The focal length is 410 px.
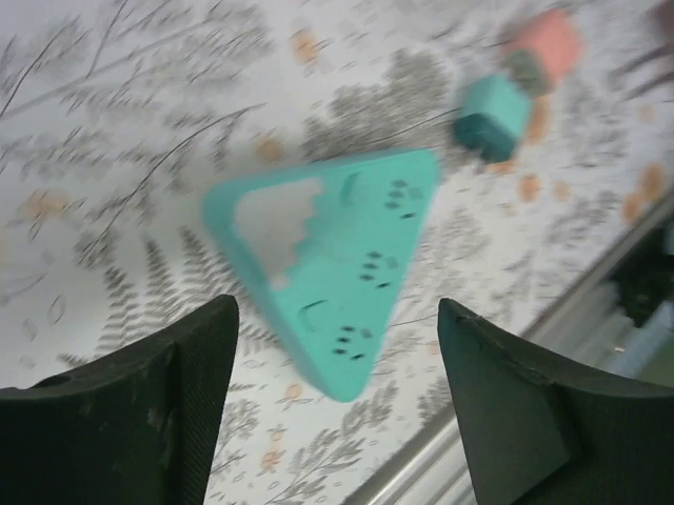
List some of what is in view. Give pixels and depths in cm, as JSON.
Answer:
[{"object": "teal socket", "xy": [369, 237], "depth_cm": 21.9}]

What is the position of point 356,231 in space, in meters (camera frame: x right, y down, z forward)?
(0.012, -0.011, 0.213)

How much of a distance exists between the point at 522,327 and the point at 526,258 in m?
0.06

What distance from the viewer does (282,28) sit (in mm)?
226

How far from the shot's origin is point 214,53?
8.32 inches

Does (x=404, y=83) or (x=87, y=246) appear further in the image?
(x=404, y=83)

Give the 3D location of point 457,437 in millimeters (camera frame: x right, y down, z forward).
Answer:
(95, 140, 312)

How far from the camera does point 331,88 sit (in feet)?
0.79

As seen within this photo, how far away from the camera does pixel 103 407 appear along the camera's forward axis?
66 millimetres

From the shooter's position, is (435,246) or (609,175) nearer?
(435,246)

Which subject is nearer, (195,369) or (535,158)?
(195,369)

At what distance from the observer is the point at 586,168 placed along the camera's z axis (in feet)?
1.15

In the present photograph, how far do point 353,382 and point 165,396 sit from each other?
0.15 metres

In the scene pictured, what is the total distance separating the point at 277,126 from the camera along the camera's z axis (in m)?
0.23

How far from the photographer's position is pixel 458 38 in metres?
0.28

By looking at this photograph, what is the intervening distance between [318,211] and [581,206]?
271 mm

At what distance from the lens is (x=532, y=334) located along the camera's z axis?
339mm

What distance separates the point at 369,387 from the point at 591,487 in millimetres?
217
